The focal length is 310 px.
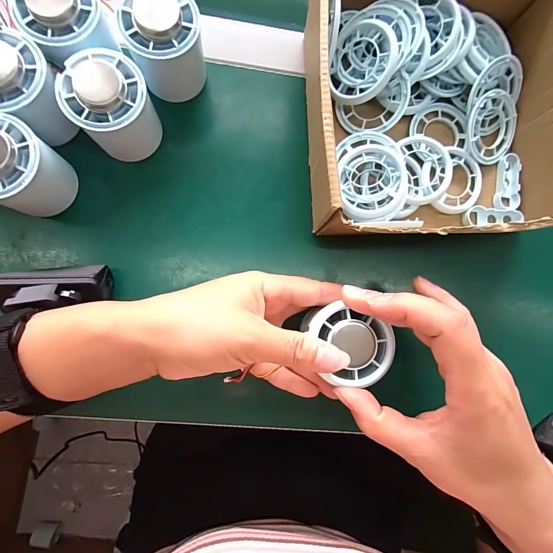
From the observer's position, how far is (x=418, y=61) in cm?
24.2

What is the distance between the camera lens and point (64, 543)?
0.82 metres

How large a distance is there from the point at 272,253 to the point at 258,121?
11.8 cm

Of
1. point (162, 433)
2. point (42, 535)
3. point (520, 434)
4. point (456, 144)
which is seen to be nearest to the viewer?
point (520, 434)

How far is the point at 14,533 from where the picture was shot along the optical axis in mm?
810

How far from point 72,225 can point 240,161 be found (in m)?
0.14

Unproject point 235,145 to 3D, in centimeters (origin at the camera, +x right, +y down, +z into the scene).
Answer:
(-3.5, -11.3, 26.5)

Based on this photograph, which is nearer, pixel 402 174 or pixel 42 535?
pixel 402 174

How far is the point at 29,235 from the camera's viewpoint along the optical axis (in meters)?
0.24

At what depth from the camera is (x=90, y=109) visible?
0.20 metres

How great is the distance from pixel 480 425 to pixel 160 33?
301 mm

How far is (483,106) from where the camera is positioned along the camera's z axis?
0.26 m

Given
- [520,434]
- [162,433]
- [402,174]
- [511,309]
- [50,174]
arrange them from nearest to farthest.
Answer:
[520,434]
[50,174]
[402,174]
[511,309]
[162,433]

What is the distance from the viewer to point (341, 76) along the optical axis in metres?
0.25

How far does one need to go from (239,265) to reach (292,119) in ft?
0.45

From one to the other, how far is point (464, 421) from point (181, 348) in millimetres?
154

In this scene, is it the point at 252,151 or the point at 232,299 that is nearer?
the point at 232,299

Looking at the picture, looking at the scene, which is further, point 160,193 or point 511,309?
point 511,309

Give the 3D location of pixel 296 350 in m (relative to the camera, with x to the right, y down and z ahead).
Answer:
(0.012, 0.044, 0.181)

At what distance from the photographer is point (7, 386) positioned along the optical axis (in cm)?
16.2

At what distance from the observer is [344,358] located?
184 millimetres

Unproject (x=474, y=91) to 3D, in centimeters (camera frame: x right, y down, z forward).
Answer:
(16.2, -15.1, 25.0)

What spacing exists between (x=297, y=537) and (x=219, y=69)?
0.37 m
